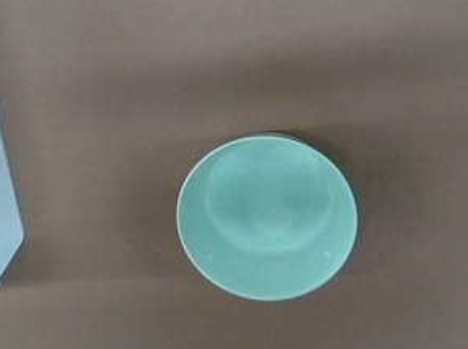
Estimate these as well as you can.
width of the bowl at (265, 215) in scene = 5.0 in
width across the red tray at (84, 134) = Not in view
